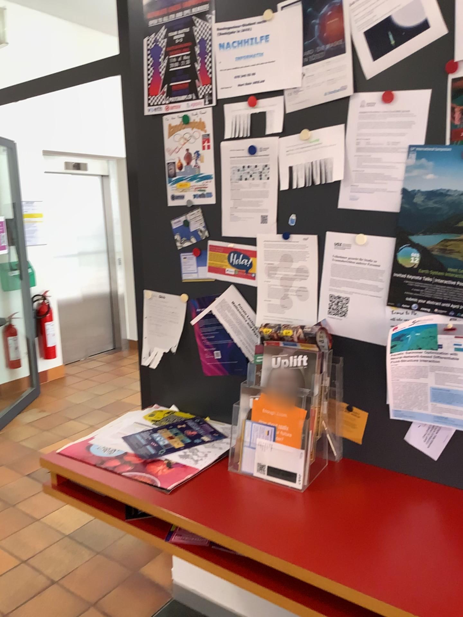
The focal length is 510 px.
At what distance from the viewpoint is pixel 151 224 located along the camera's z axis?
1.87 meters

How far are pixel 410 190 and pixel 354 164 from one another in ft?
0.56

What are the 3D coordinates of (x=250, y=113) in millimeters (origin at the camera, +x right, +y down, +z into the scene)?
(61, -571, 1554)

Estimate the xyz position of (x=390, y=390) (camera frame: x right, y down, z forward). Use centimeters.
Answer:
(44, 25, 142)

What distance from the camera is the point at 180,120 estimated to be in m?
1.72

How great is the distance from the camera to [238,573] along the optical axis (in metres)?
1.23

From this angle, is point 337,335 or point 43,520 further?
point 43,520

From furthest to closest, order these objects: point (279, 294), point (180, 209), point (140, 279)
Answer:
point (140, 279), point (180, 209), point (279, 294)

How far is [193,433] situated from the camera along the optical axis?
1.71m

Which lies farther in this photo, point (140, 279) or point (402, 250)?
point (140, 279)

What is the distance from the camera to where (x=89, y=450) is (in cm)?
160

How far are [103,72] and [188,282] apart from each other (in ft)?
4.33

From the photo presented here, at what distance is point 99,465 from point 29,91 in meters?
2.23

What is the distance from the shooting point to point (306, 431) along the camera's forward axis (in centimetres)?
141

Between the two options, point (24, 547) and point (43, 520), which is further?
point (43, 520)

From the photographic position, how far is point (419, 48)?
1.24 metres

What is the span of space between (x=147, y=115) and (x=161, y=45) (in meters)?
0.23

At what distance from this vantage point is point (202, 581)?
212cm

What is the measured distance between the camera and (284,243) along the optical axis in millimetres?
1561

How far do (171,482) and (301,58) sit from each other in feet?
4.04

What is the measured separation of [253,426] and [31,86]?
2.34m

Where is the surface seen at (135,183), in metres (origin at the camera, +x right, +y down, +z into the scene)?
(-0.35, -0.44, 1.89)

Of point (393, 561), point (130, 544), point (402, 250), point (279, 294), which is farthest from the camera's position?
point (130, 544)
